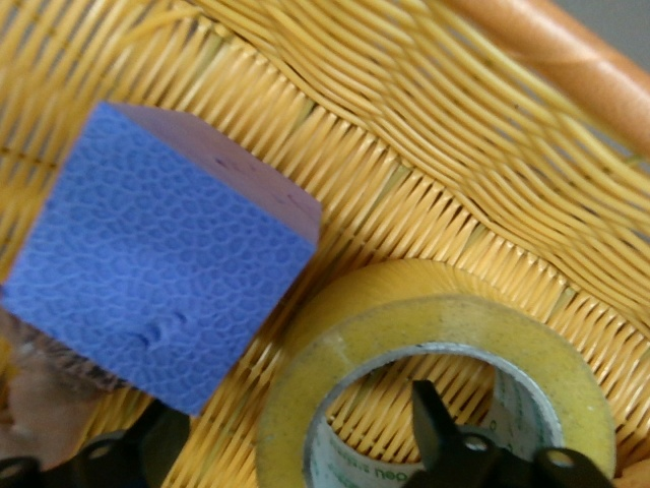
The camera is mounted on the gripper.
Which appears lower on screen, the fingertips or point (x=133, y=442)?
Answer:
point (x=133, y=442)
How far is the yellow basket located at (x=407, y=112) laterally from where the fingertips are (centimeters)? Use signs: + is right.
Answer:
3.5
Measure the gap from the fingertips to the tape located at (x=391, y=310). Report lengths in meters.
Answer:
0.068
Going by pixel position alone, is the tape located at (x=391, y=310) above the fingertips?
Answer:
yes
